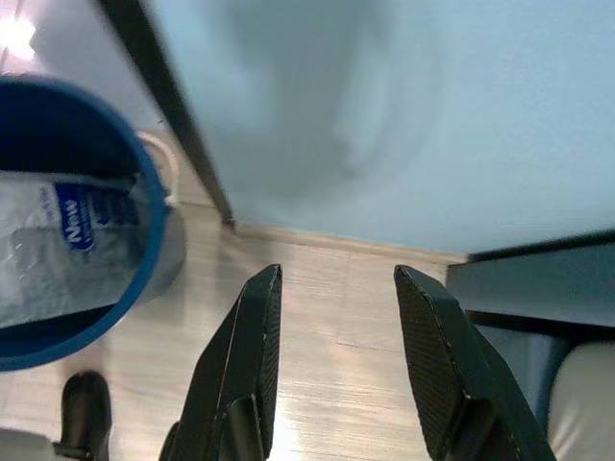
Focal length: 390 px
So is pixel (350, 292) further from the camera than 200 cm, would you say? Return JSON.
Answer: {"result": false}
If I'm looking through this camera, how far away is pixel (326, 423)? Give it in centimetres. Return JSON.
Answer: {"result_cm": 66.8}
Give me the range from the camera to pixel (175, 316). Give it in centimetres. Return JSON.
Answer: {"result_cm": 66.4}
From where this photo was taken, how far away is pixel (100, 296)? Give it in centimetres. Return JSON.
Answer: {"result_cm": 52.0}
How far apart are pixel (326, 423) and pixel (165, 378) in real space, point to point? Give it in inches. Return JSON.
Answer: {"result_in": 11.0}
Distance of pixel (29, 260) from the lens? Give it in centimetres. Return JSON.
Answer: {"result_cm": 45.4}
